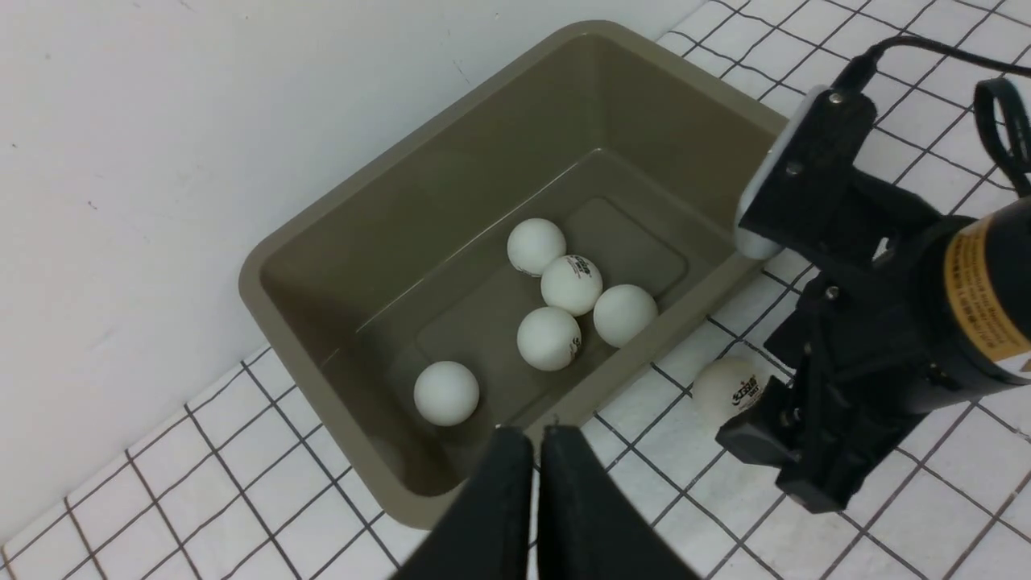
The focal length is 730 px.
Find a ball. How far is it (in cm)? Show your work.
Location: (549, 329)
Endpoints: (534, 367), (562, 309)
Size in pixels = sqrt((562 - 534)^2 + (367 - 309)^2) = 64 px
Real size: about 3.9 cm
Depth = focal length * real size / size in pixels = 730 * 3.9 / 64 = 44.5 cm
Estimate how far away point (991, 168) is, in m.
0.473
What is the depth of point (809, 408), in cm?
28.7
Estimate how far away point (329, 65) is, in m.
0.434
